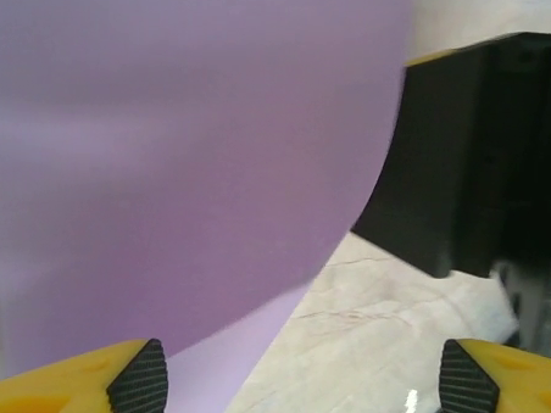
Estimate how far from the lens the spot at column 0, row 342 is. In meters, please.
0.121 meters
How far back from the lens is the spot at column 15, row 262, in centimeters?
11.7 centimeters
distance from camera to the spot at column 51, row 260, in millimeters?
123 millimeters
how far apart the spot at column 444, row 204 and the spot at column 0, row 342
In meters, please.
0.116 meters
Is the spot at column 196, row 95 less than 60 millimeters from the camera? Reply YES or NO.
NO
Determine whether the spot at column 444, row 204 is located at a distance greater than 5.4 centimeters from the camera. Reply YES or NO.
YES
